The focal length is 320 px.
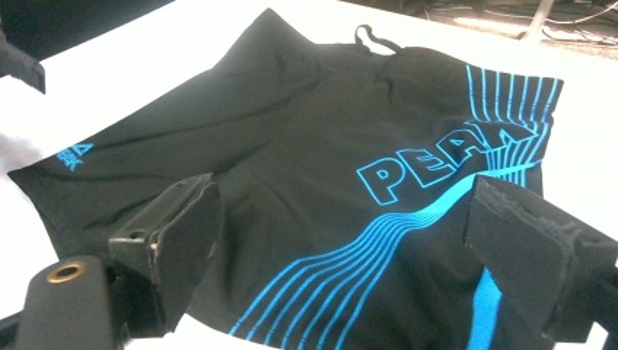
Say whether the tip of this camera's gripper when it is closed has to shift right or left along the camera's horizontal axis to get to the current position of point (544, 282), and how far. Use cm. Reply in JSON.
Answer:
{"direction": "right", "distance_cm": 4.0}

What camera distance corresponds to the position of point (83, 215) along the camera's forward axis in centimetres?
25.0

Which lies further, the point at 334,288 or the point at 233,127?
the point at 233,127

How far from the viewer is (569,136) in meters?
0.259

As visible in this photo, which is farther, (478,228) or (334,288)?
(334,288)

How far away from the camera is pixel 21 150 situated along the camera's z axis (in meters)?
0.320

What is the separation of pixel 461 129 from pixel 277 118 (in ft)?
0.528

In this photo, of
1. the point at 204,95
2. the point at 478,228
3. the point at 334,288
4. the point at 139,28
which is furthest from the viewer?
the point at 139,28

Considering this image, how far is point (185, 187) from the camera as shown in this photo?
8.2cm

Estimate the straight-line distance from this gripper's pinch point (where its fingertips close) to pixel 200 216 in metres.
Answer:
0.049

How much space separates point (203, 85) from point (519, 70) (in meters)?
0.360

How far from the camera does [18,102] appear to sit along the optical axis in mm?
383

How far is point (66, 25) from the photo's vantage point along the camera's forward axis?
490 millimetres

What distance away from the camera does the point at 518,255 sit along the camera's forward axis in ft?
0.239

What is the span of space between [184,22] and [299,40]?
217mm

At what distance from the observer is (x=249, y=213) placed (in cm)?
22.7

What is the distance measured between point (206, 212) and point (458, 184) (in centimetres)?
19.6

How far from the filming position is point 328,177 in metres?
0.247

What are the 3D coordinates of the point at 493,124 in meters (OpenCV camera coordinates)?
(0.152, -0.041, 0.259)

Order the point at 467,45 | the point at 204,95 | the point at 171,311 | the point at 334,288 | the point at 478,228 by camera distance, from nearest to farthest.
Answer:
1. the point at 171,311
2. the point at 478,228
3. the point at 334,288
4. the point at 204,95
5. the point at 467,45

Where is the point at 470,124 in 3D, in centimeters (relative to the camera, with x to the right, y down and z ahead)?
(13.5, -4.2, 26.5)

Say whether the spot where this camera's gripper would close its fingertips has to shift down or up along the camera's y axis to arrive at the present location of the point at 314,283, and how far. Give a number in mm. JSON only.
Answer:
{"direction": "down", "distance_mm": 60}

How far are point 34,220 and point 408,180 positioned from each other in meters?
0.303

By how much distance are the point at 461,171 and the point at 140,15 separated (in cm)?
57.7

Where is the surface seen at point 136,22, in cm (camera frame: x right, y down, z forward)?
(-28.0, -24.7, 51.0)

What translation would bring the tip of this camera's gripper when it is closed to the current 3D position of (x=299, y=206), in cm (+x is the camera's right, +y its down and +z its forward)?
(-1.5, 1.6, 11.8)
